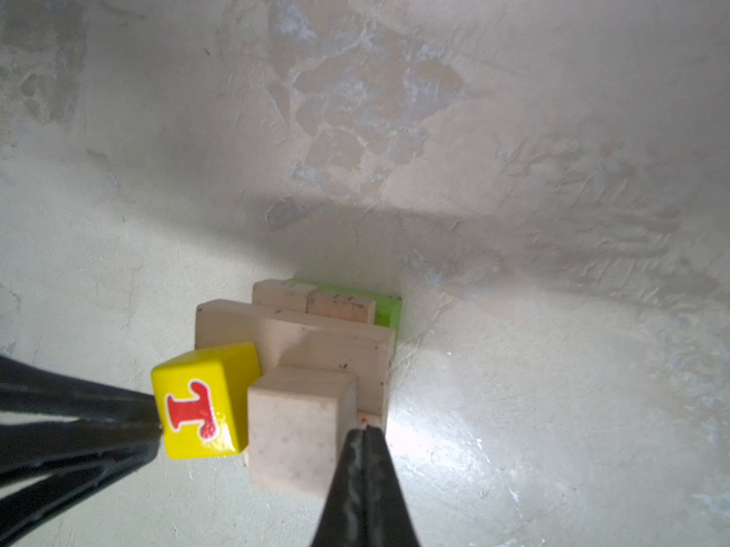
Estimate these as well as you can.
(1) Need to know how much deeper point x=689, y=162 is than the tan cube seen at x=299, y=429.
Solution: 1.2in.
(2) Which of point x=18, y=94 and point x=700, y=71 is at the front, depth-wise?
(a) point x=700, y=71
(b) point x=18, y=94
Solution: a
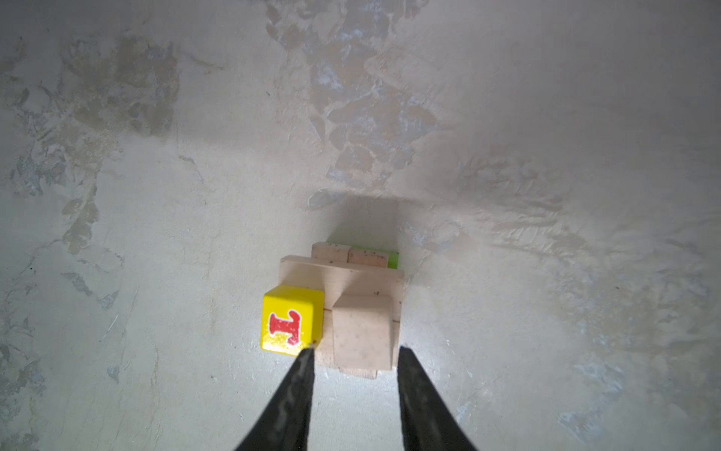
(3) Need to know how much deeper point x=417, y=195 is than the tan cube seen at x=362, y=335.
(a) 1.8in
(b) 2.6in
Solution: b
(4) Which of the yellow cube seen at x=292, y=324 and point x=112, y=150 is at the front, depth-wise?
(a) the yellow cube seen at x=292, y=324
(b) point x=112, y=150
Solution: a
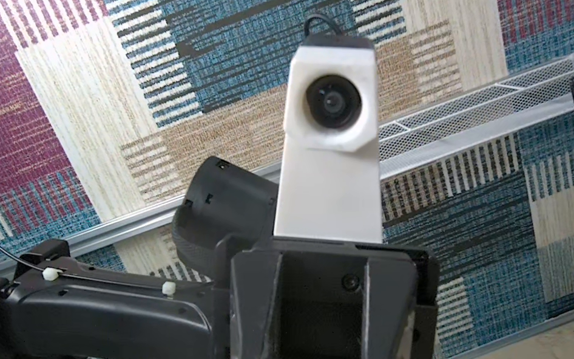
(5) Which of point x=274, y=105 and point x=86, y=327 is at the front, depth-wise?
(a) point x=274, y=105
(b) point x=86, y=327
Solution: b
